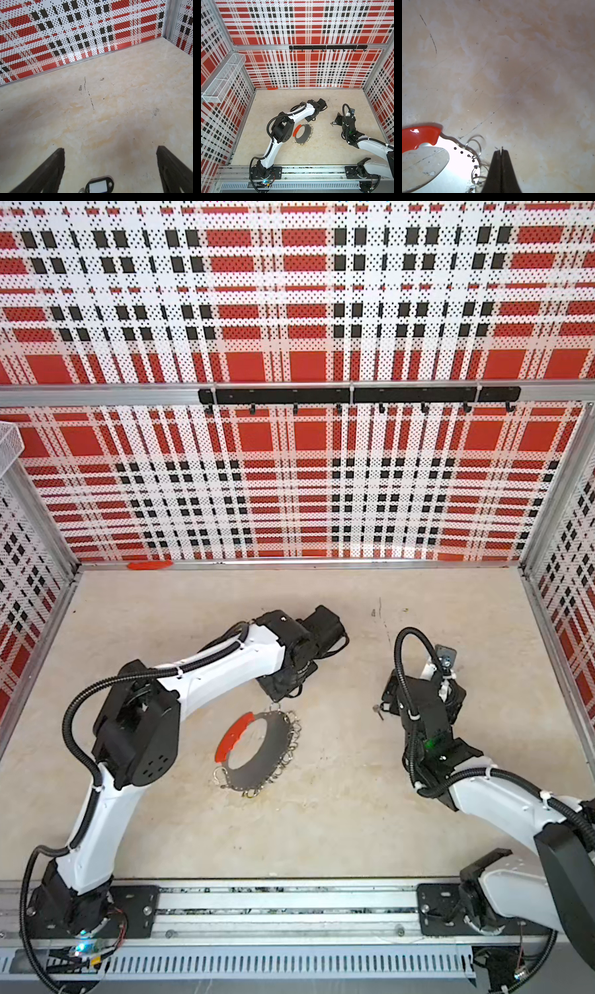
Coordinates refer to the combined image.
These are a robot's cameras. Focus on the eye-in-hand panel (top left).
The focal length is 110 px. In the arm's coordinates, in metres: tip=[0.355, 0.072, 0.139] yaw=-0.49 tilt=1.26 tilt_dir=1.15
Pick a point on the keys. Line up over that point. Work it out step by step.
Keys: pixel (99, 185)
Spot straight below the gripper: (125, 182)
Offset right in the image ≈ -0.043 m
Offset up in the image ≈ -0.004 m
Image right, in the arm's axes = (cos(yaw), sin(yaw)) = (cos(-0.49), sin(-0.49)) = (0.882, -0.471)
Image up, in the arm's axes = (-sin(yaw), cos(yaw)) = (0.471, 0.882)
Move = offset right * image right + offset up * image up = -0.043 * (0.882, -0.471) + (-0.004) * (0.471, 0.882) = (-0.040, 0.017) m
Goal = tip + move = (0.355, 0.072) + (-0.040, 0.017) = (0.315, 0.089) m
Distance to move = sqrt((-0.040)^2 + 0.017^2) = 0.043 m
Lined up already (within 0.02 m)? 0.043 >= 0.02, so no
